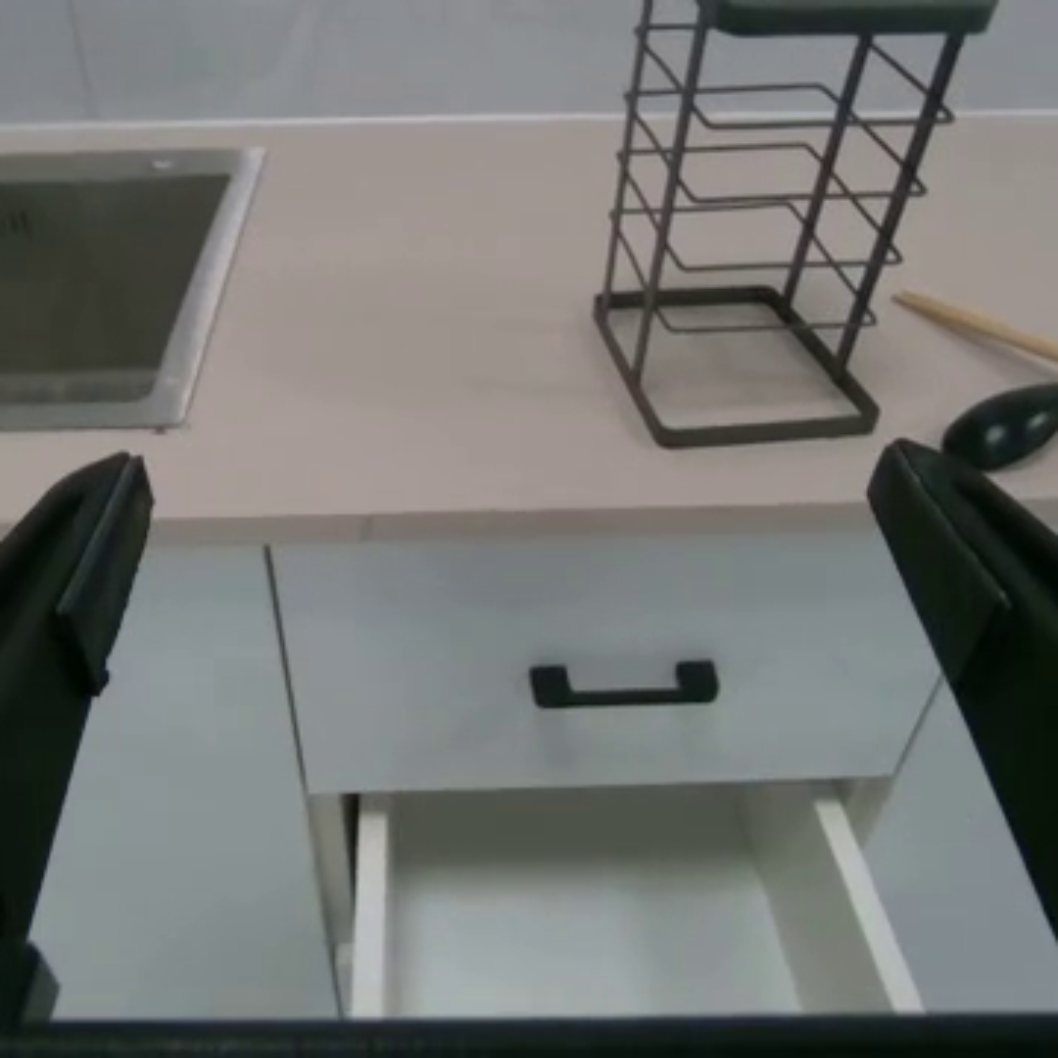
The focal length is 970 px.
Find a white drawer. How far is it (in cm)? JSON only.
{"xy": [656, 900], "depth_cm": 72.3}
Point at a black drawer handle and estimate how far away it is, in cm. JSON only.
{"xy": [695, 692], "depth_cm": 52.2}
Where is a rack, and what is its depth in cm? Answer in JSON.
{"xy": [727, 292], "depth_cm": 59.6}
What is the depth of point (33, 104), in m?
0.864
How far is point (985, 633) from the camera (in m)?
0.105
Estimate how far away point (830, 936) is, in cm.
62.1
